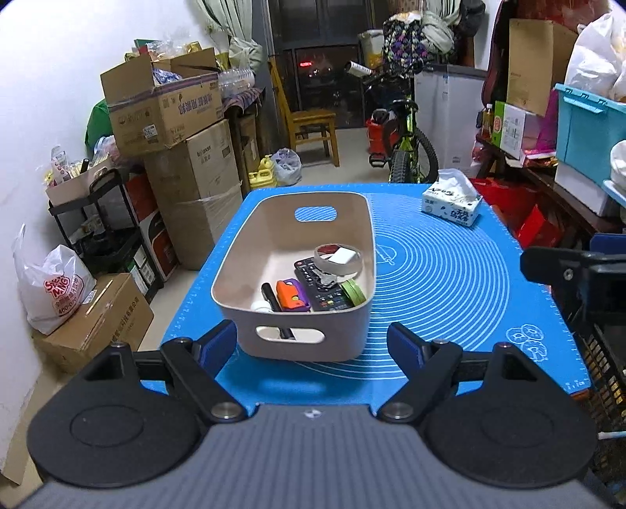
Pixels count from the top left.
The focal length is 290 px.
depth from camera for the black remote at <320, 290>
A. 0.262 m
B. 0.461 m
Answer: B
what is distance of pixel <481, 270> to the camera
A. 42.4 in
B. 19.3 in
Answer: B
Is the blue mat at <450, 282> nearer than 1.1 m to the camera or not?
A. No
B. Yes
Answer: B
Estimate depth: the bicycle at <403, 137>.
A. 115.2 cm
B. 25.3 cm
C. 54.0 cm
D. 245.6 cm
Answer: A
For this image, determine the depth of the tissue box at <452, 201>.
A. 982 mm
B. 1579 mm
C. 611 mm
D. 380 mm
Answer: C
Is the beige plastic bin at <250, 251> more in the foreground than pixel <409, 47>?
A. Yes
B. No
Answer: A
